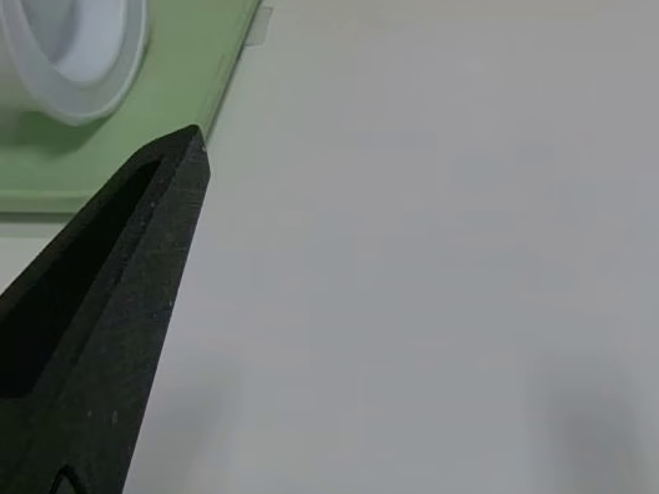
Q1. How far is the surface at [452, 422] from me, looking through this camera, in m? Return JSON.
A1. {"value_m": 0.211}

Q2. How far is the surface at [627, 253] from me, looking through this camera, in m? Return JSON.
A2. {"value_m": 0.243}

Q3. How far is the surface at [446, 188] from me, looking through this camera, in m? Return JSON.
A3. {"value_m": 0.272}

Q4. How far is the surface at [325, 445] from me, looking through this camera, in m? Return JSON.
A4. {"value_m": 0.211}

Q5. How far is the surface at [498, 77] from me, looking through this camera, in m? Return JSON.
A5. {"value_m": 0.313}

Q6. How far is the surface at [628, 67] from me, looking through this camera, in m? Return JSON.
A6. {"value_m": 0.310}

